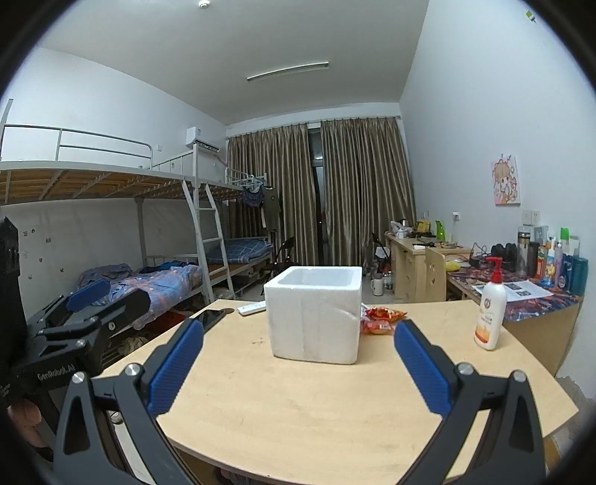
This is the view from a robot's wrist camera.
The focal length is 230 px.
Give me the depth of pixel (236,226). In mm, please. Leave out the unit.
4242

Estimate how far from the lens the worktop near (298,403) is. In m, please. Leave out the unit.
0.307

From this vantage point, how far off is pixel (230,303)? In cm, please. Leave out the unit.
79.0

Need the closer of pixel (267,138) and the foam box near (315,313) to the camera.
foam box near (315,313)

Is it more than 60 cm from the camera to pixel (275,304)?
no

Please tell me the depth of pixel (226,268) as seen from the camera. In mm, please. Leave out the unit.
2224

